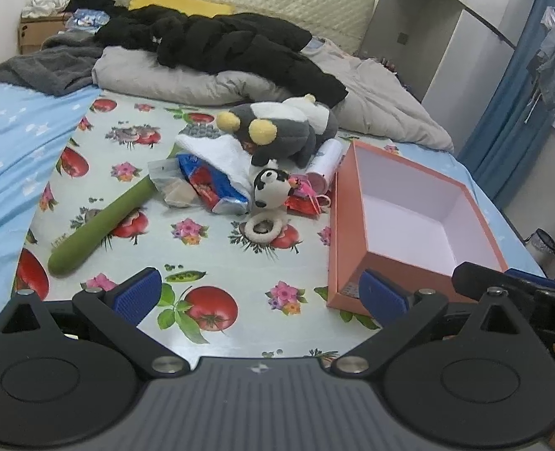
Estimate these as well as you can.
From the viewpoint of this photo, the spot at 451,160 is 108.7 centimetres away.
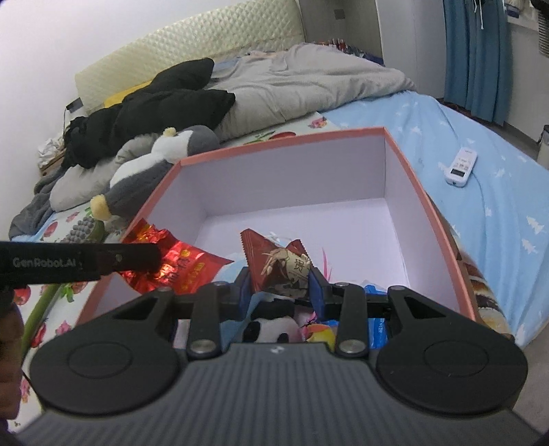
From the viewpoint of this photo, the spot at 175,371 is 4.9 centimetres away.
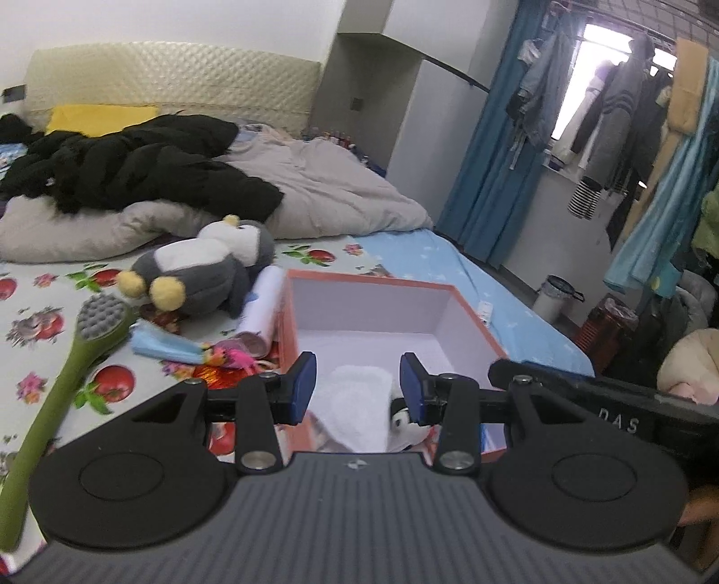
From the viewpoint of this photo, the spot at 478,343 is 52.6 centimetres away.
